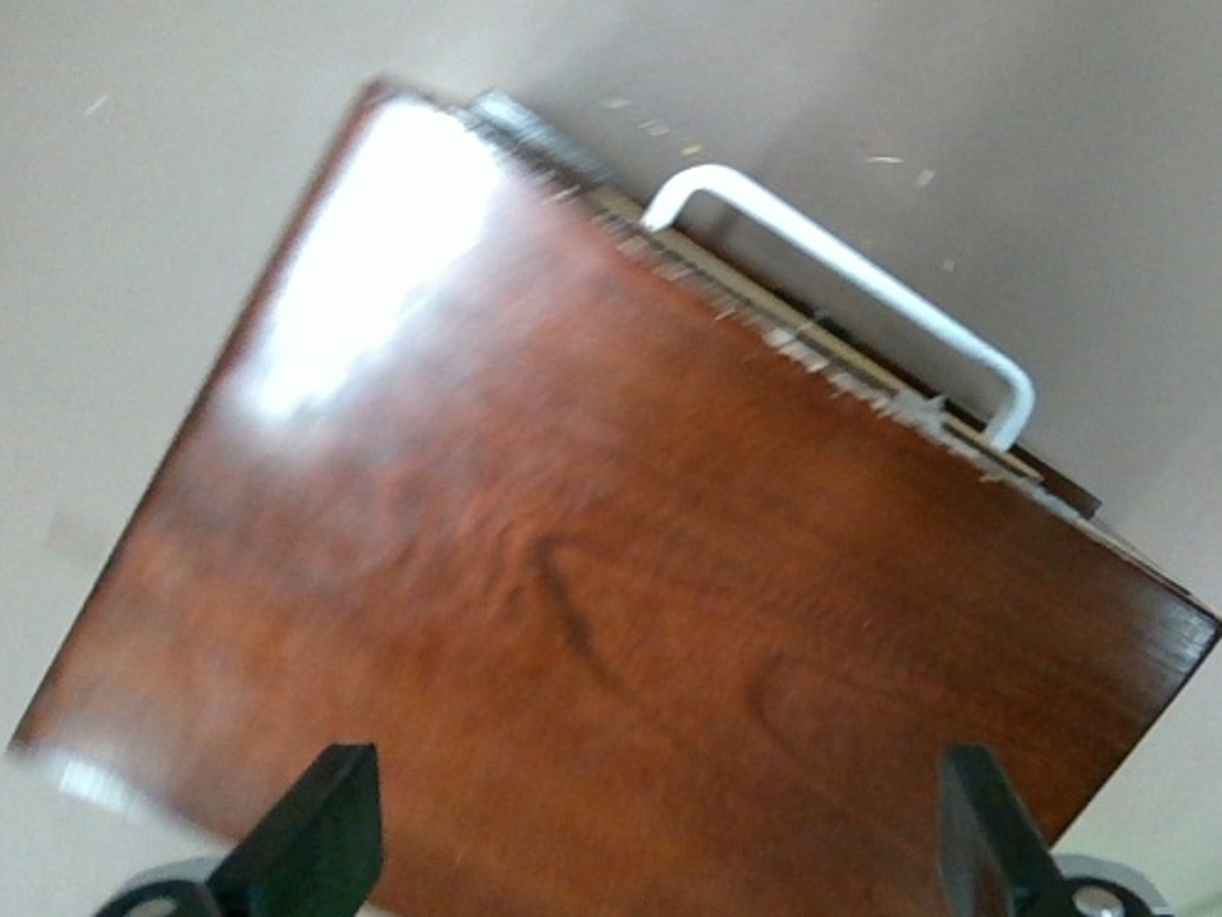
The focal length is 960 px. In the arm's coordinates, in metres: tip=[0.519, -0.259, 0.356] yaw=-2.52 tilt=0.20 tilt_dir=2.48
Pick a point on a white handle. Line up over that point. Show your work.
White handle: pixel (716, 178)
Spot straight below the gripper: (661, 470)
Gap right in the image ≈ 0.023 m
Gap up in the image ≈ 0.089 m
Image right, in the arm's axes = (cos(yaw), sin(yaw)) = (cos(-2.52), sin(-2.52)) = (-0.813, -0.582)
Image up, in the arm's axes = (-sin(yaw), cos(yaw)) = (0.582, -0.813)
Move = gap right × image right + gap up × image up = 0.023 × (-0.813, -0.582) + 0.089 × (0.582, -0.813) = (0.033, -0.086) m
Goal = tip + move = (0.519, -0.259) + (0.033, -0.086) = (0.552, -0.345) m
Distance to move = √(0.033² + (-0.086)²) = 0.092 m
Lined up already (within 0.02 m)? 0.092 ≥ 0.02, so no
